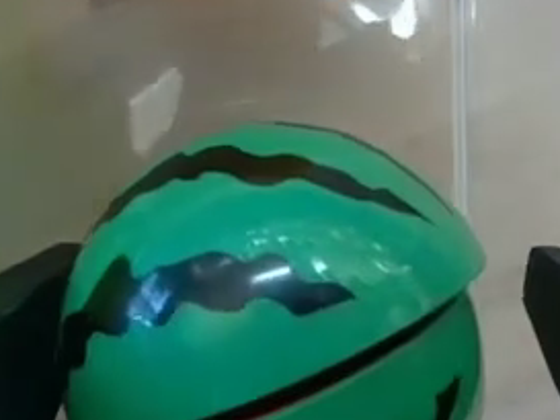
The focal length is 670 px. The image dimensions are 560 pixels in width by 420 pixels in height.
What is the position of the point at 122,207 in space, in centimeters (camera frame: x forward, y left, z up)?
(8.6, 2.1, 0.0)

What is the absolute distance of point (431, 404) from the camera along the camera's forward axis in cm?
8.3

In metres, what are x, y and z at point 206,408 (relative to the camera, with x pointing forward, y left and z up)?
(0.075, 0.008, -0.022)

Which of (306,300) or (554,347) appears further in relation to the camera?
(554,347)

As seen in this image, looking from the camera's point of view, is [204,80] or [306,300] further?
[204,80]

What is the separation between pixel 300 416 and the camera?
3.02 inches

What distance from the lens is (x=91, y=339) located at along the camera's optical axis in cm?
7.8

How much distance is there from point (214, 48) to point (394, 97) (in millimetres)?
36

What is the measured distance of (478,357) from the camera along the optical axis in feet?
0.299

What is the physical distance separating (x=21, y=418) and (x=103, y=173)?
5.5 cm

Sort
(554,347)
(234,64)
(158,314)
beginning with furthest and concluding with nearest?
(234,64) > (554,347) > (158,314)

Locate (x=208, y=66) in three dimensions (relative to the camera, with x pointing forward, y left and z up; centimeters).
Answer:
(12.4, 1.4, 2.7)

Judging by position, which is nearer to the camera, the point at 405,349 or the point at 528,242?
the point at 405,349

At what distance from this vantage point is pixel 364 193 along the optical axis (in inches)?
3.26

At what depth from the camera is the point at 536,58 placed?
130 mm

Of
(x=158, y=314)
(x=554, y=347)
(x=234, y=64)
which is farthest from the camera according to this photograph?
(x=234, y=64)

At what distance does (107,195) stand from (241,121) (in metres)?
0.030

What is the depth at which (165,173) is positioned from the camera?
0.088 metres

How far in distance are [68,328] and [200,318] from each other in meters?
0.020

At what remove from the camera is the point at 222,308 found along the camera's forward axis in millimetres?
74

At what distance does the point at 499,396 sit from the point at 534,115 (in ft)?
0.204

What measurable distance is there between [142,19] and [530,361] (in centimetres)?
10.9

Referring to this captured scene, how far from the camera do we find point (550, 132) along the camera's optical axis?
0.441 feet
